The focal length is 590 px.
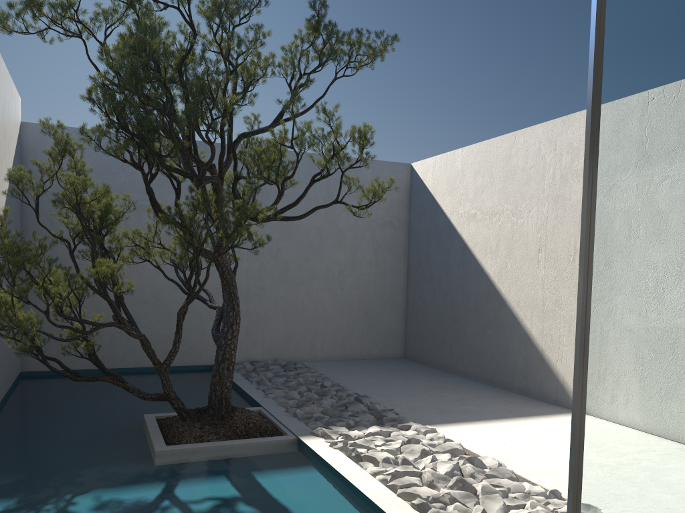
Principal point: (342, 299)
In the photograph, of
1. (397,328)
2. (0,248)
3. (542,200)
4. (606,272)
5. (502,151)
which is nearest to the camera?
(606,272)

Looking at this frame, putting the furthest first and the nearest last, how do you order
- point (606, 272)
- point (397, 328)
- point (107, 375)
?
point (397, 328) → point (107, 375) → point (606, 272)

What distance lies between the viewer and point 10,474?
356 centimetres

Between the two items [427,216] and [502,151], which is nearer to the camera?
[502,151]

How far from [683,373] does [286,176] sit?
7.95ft

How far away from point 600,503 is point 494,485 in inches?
54.1

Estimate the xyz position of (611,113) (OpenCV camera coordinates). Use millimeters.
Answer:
(918, -635, 2017)

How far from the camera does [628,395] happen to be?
6.97ft

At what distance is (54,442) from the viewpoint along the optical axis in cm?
421

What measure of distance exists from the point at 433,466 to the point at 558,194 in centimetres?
324

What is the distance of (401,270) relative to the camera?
836 centimetres

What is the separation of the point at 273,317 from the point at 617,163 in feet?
19.6

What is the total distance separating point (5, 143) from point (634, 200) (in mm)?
5321

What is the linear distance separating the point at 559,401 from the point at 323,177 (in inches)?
131

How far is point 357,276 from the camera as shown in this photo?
26.6ft

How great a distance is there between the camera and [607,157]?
2.02 meters

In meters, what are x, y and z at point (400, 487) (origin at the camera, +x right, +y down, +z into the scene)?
(0.33, 1.07, 3.35)

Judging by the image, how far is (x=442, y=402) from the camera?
5.64 metres

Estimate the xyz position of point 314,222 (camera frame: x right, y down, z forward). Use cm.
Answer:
(-38, -101, 782)

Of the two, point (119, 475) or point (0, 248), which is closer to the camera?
point (0, 248)

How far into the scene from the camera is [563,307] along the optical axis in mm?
5605

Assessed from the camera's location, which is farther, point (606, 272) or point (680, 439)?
point (680, 439)

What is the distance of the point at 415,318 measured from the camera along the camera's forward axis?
26.8 feet
